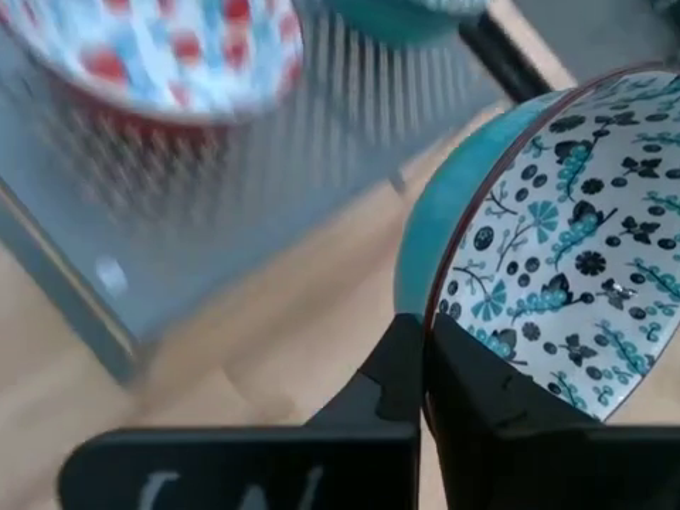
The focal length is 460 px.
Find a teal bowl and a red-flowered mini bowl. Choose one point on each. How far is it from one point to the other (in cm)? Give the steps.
Teal bowl: pixel (400, 23), depth ≈ 26.8 cm
Red-flowered mini bowl: pixel (176, 58), depth ≈ 22.2 cm
Offset across the image ≈ 11.8 cm
Depth offset = 26.8 − 22.2 = 4.6 cm
Straight-line distance = √(offset across the image² + depth offset²) = √(11.8² + 4.6²) = 12.7 cm
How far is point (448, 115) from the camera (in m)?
0.34
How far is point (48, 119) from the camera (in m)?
0.20
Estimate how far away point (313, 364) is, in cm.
37.6
